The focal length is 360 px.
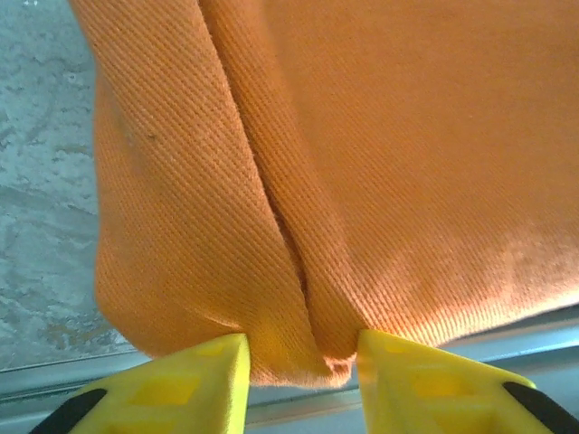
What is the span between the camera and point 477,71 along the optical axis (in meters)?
0.127

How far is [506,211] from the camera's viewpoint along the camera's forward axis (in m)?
0.115

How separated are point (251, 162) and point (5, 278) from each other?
0.325 feet

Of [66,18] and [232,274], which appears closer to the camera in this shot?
[232,274]

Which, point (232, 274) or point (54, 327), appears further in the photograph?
point (54, 327)

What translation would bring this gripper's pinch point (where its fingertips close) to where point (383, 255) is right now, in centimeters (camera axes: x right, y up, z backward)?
(2.4, 2.4, -0.9)

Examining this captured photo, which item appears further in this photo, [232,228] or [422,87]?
[422,87]

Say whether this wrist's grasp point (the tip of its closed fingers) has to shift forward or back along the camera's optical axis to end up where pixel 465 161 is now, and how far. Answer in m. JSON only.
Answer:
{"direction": "forward", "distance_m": 0.027}

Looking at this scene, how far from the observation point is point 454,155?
120 millimetres

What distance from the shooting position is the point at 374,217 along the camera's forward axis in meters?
0.107

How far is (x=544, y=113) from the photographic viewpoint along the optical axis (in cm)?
12.8

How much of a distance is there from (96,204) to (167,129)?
0.054 metres

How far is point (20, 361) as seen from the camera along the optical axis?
0.402 ft

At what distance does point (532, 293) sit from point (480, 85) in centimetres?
7.4

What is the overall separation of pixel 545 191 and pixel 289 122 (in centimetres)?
9.0

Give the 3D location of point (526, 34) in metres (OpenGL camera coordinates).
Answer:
(0.086, 0.068, -0.130)

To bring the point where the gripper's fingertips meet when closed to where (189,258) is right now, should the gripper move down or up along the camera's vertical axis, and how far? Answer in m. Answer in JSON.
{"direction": "up", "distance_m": 0.024}

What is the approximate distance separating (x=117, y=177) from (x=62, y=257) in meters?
0.047

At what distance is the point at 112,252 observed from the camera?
102mm

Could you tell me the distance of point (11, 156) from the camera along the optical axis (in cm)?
11.9

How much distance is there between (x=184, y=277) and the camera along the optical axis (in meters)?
0.095

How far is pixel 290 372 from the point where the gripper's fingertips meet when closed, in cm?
1.0

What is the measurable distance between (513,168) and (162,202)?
0.114 metres

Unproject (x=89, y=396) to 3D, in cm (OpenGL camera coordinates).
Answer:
(-3.6, -3.2, -6.2)

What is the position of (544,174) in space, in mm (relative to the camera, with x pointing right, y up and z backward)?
(87, 15, -122)
